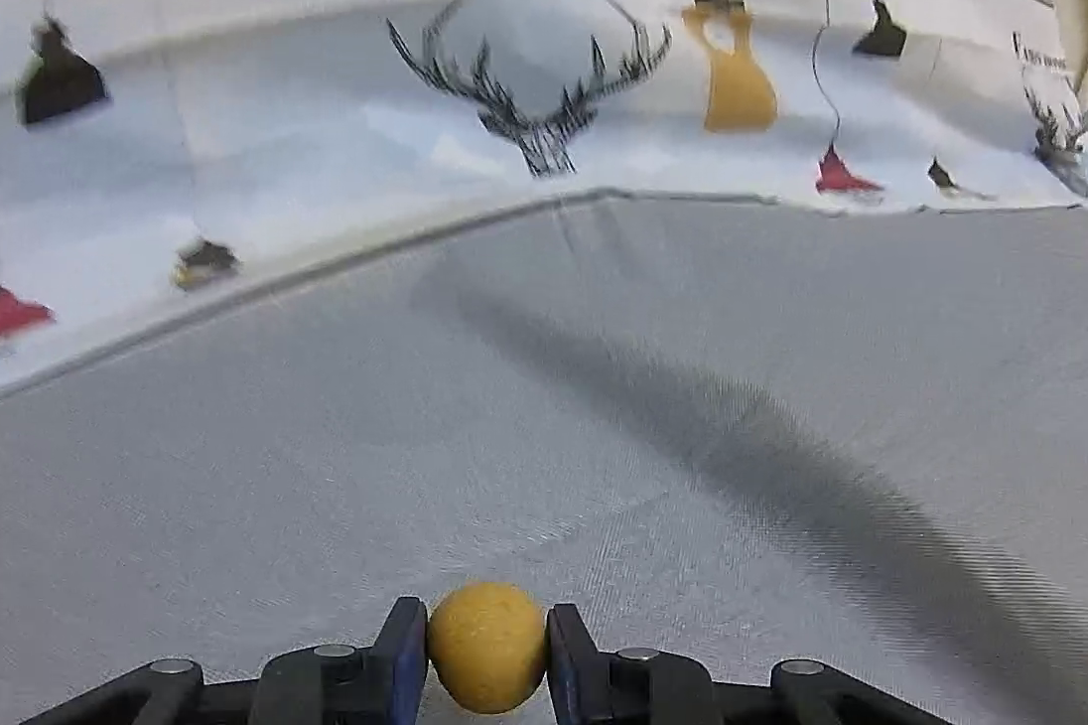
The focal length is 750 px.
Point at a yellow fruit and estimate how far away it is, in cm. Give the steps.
Pixel: (486, 647)
Endpoints: (429, 648), (545, 648)
Size in pixels = 545 − 429 = 116 px
True size ≈ 2.0 cm
Depth = focal length × true size ÷ size in pixels = 750 × 2.0 ÷ 116 = 12.9 cm
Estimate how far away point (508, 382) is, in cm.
30.4
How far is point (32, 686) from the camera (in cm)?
19.3
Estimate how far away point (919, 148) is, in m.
0.543
